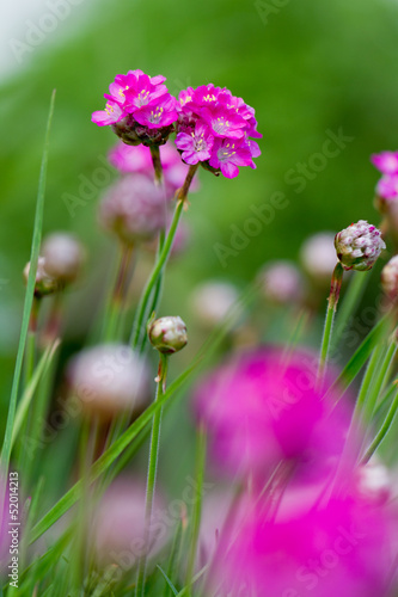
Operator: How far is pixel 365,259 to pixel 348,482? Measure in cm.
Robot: 4.0 centimeters
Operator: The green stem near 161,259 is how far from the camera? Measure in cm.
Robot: 20.4 centimeters
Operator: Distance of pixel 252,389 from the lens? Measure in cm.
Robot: 17.6 centimeters
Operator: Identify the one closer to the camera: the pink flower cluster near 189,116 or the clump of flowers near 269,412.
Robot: the clump of flowers
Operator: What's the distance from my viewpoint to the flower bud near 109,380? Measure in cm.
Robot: 18.0 centimeters
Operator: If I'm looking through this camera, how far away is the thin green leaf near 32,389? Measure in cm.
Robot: 20.7 centimeters
